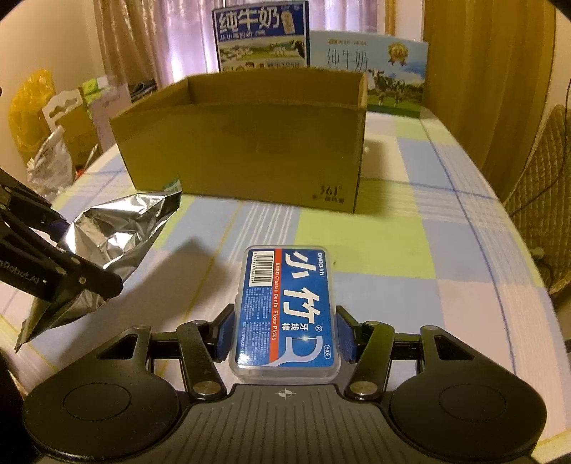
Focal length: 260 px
Checking: how far is pixel (228, 134) from pixel (395, 38)? In cm, please.
48.3
What's the depth to pixel (399, 102)? In cm, please.
53.3
What's the range from the camera to pixel (337, 162)? In cm, please.
26.5
Is pixel (395, 38) or is pixel (89, 215) the farther one from the camera?
pixel (395, 38)
Work out whether pixel (301, 37) or pixel (191, 313) is the more distant one.
pixel (301, 37)
What distance separates pixel (191, 313) from pixel (337, 162)? In cm, please.
20.6
How distant is pixel (399, 102) from pixel (89, 215)? In cm, please.
65.0
